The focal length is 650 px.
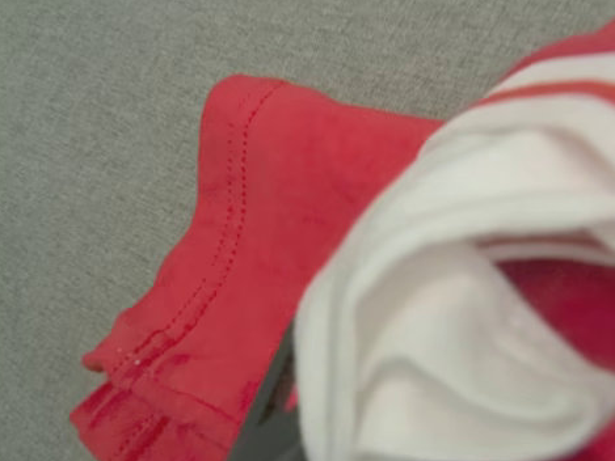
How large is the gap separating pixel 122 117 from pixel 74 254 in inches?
2.04

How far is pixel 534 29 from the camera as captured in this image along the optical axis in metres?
0.18

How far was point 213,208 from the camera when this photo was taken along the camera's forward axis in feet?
0.61

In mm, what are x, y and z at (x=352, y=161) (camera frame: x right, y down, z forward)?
(11, -17, 164)

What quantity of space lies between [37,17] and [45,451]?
180 millimetres

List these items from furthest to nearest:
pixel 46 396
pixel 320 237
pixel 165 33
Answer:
pixel 165 33
pixel 46 396
pixel 320 237

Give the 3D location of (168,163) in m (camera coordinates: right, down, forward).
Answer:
(-0.046, -0.022, 0.215)

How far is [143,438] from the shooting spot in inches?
6.72

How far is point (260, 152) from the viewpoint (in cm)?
17.7

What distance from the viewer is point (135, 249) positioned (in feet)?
0.68

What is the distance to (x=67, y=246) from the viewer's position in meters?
0.22

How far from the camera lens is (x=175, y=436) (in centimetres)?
16.7

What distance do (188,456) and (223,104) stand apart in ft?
0.31

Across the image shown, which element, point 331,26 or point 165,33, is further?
point 165,33

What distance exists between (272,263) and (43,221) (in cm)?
10.3

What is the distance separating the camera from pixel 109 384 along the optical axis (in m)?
0.18

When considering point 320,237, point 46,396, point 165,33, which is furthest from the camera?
point 165,33

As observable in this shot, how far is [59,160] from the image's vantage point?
238 millimetres

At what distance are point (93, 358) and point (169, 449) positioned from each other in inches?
1.61

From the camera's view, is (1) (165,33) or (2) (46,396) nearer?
(2) (46,396)

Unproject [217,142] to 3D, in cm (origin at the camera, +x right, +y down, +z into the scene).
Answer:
(-2.5, -2.5, 18.4)

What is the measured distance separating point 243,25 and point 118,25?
5.8cm

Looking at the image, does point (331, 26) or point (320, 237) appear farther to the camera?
point (331, 26)
